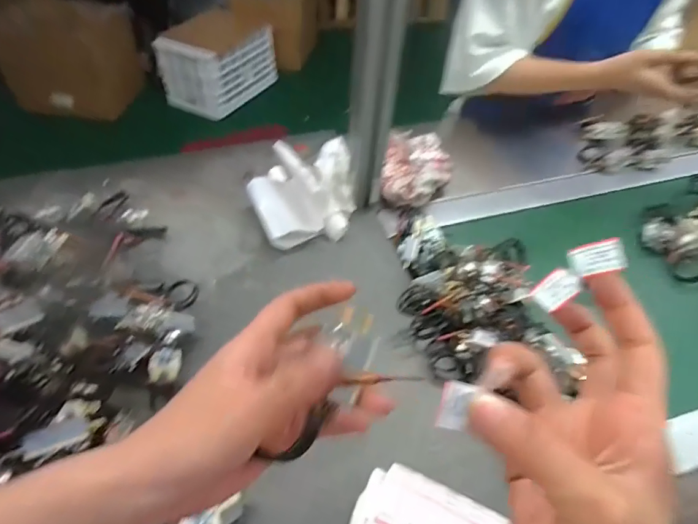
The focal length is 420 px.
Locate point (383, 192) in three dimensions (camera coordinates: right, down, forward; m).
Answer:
(0.052, -0.103, 0.629)

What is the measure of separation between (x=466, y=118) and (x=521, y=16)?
0.841 ft

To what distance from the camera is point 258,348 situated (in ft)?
0.707

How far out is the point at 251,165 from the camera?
69.7 cm

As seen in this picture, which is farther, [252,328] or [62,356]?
[62,356]

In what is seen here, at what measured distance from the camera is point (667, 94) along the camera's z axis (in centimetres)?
59.6

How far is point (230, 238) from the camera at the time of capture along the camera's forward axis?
568mm

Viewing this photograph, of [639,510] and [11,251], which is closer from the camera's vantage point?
[639,510]

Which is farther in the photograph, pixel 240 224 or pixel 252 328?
pixel 240 224

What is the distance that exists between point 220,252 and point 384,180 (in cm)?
26.5

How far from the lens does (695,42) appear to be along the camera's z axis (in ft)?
3.458

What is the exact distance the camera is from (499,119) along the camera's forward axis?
88.5 cm

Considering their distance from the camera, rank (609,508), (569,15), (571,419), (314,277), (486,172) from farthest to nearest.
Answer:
(486,172) > (569,15) > (314,277) > (571,419) > (609,508)

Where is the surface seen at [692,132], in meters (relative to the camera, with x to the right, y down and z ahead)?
(0.630, -0.236, 0.770)

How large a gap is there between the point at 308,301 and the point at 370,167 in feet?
1.221

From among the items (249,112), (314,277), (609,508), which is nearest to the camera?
(609,508)

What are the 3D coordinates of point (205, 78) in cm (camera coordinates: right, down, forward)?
(-73.1, -93.0, 213.5)

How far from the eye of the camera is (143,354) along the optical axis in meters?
0.436

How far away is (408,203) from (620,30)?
1.623 feet

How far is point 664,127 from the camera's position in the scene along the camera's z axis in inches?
30.90

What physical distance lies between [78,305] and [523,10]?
0.753 m

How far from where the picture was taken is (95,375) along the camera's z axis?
1.316ft

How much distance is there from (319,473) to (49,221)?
0.464 m
